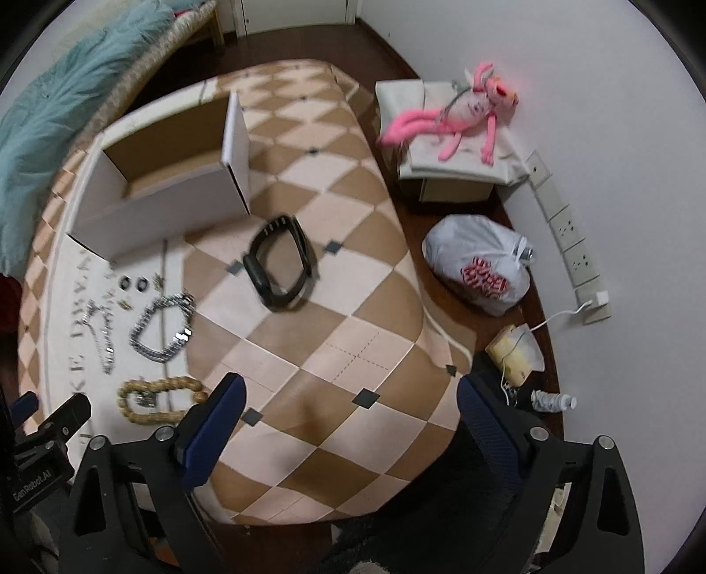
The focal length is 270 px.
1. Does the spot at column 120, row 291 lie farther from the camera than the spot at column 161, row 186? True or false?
true
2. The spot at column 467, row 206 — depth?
738 millimeters
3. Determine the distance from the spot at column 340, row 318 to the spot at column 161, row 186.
172 millimeters
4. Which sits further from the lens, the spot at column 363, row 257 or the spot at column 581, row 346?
the spot at column 581, row 346
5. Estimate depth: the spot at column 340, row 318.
198 millimeters
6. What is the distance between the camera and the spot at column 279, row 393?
183 millimeters
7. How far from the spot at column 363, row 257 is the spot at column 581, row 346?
624 millimeters
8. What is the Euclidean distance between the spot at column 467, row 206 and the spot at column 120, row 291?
842 millimeters
